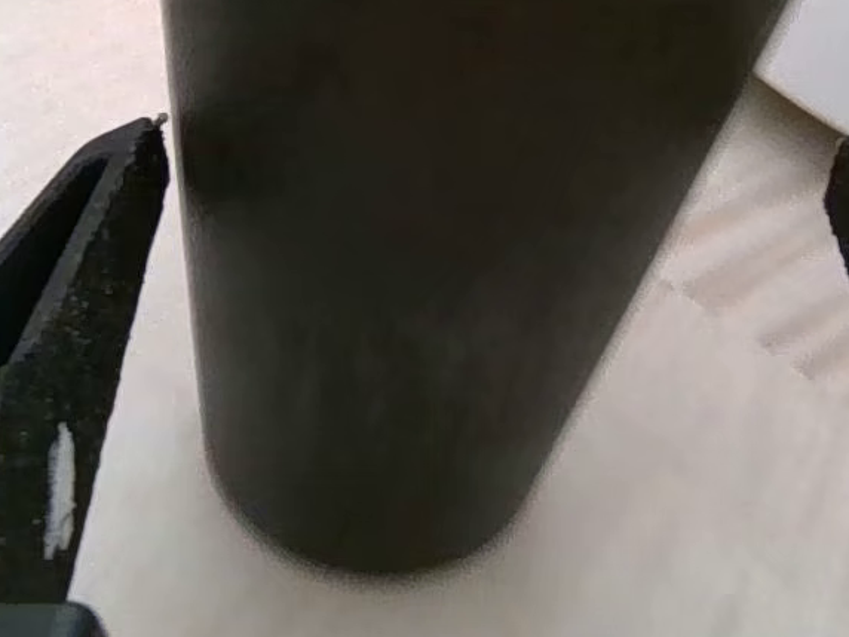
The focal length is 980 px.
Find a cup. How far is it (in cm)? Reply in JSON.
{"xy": [440, 198], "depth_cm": 11.1}
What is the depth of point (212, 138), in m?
0.12
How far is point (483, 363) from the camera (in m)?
0.13
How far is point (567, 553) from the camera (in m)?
0.18
